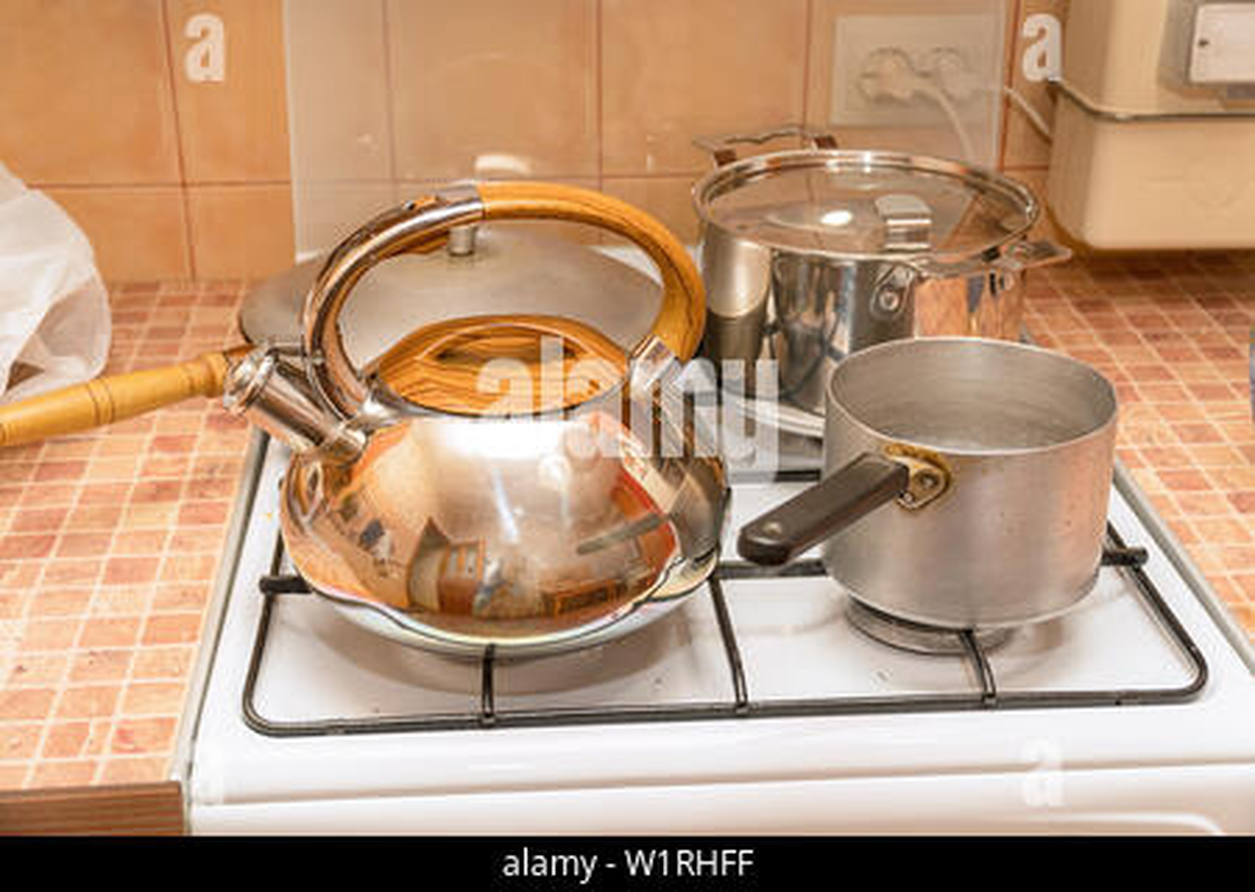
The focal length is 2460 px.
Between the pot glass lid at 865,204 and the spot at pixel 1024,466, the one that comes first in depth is the spot at pixel 1024,466.
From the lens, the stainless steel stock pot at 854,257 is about 1.37 metres away.
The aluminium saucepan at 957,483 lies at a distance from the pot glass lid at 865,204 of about 0.33 metres.
